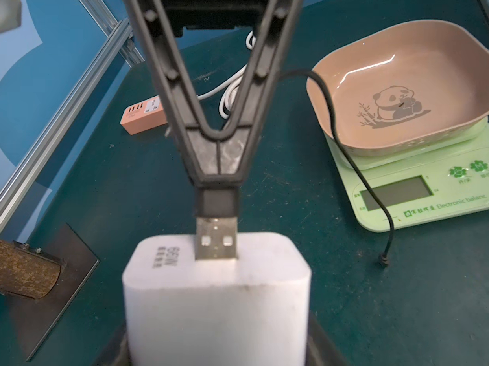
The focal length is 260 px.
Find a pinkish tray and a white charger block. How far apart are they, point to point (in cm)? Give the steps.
Pinkish tray: at (408, 79), depth ≈ 27.8 cm
White charger block: at (216, 303), depth ≈ 6.4 cm
Offset across the image ≈ 23.1 cm
Depth offset = 27.8 − 6.4 = 21.4 cm
Straight-line distance = √(offset across the image² + depth offset²) = √(23.1² + 21.4²) = 31.5 cm
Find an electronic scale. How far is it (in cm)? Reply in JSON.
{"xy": [482, 189], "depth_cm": 21.4}
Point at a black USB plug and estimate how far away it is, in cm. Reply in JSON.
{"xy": [216, 207], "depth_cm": 7.2}
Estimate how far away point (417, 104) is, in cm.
26.0
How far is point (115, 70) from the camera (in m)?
0.68
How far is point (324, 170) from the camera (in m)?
0.30
